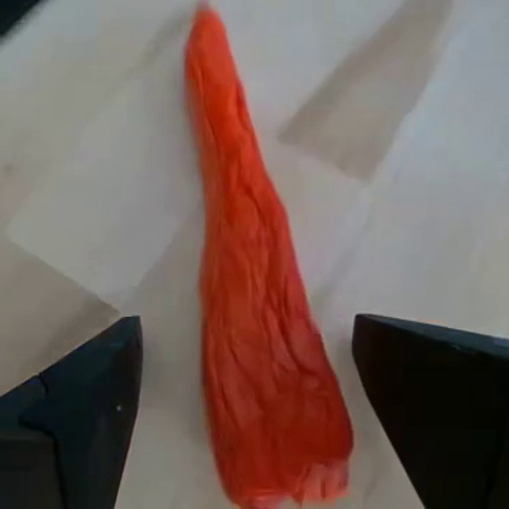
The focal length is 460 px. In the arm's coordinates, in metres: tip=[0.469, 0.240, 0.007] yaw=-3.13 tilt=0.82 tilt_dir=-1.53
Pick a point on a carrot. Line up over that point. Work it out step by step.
Carrot: pixel (279, 419)
Spot straight below the gripper: (253, 333)
Error right in the picture ≈ 0.004 m
Error up in the picture ≈ -0.020 m
Picture right, in the arm's axes = (cos(yaw), sin(yaw)) = (cos(-3.13), sin(-3.13)) = (-1.000, -0.012)
Picture up, in the arm's axes = (-sin(yaw), cos(yaw)) = (0.012, -1.000)
Move = error right · picture right + error up · picture up = 0.004 · (-1.000, -0.012) + (-0.020) · (0.012, -1.000) = (-0.004, 0.020) m
New position = tip + move = (0.469, 0.240) + (-0.004, 0.020) = (0.465, 0.260) m
Length of the move = √((-0.004)² + 0.020²) = 0.02040 m
Lined up before moving (within 0.02 m)? 0.02040 ≥ 0.02, so no
